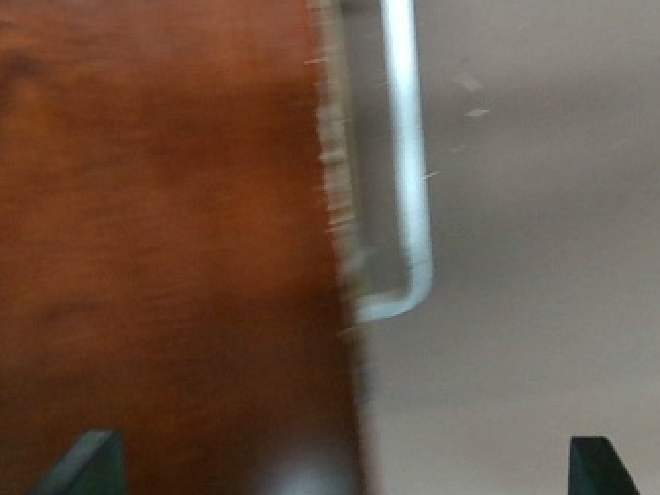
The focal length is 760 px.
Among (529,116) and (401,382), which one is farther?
(401,382)

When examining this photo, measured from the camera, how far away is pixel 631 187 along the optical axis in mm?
507

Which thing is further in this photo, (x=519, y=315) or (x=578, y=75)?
(x=519, y=315)

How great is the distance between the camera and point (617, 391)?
1.877ft

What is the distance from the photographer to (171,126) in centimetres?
26.3

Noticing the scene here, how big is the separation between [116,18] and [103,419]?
15.5 cm

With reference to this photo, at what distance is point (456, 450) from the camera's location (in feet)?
1.92

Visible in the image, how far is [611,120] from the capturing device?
48.8cm

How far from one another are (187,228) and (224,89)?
2.09 inches

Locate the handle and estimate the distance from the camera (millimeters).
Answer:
[403, 128], 483 millimeters

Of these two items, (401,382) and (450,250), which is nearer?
(450,250)

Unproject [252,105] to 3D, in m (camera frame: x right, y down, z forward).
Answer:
(-0.026, -0.049, 0.261)

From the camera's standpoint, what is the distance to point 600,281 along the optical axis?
535 millimetres

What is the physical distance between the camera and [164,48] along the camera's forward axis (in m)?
0.25

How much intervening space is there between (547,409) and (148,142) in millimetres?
415

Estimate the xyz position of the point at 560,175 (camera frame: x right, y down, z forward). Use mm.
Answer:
(155, -48, 501)

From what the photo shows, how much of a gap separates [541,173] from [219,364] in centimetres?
28.7

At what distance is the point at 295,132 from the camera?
10.46 inches
